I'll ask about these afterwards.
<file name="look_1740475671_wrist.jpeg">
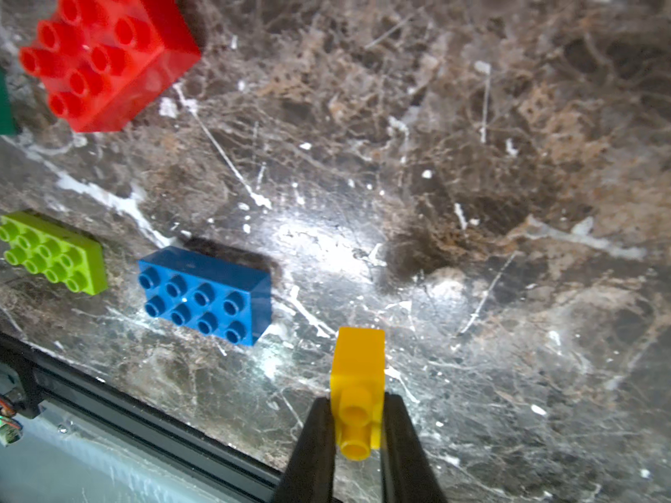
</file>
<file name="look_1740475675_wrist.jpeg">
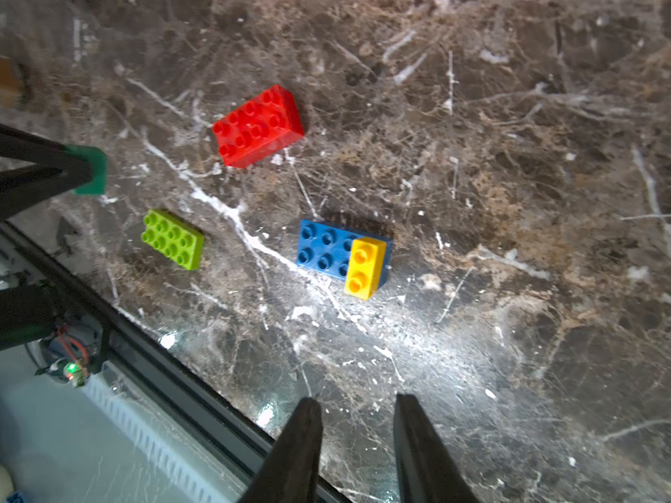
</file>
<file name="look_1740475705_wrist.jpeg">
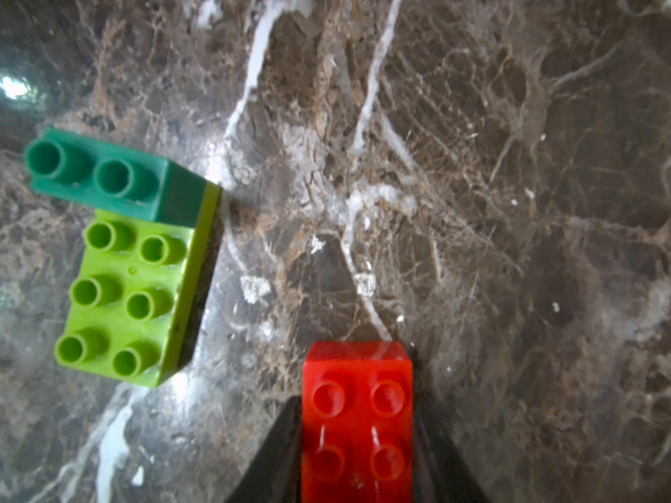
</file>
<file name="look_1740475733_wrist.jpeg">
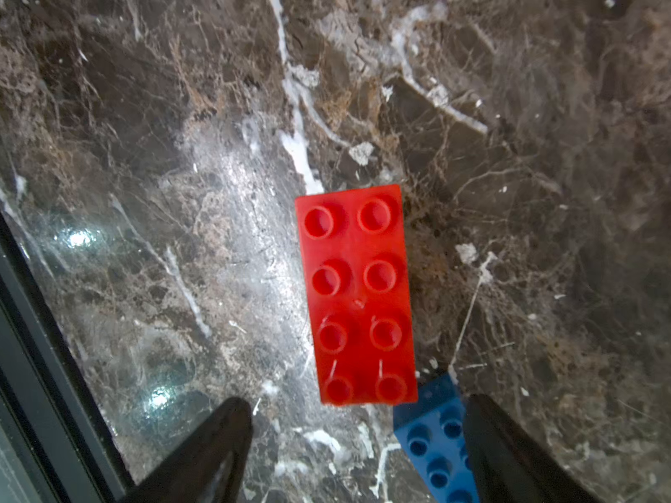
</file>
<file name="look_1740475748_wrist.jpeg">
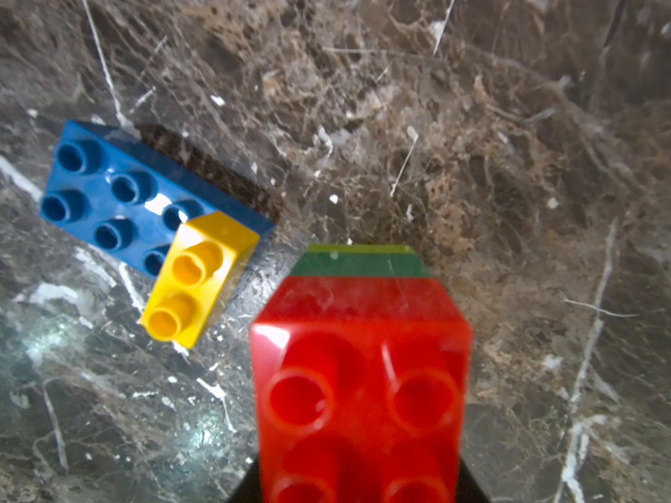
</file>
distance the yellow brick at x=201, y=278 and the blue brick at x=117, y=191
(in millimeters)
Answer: 44 mm
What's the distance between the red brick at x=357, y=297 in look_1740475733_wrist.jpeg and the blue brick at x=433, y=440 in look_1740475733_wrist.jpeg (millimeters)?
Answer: 79 mm
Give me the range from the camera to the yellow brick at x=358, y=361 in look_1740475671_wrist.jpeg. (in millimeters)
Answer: 83 mm
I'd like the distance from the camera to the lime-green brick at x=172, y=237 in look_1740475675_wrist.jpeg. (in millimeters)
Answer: 274 mm
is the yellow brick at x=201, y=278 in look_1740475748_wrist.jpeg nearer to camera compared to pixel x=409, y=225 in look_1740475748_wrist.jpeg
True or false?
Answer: True
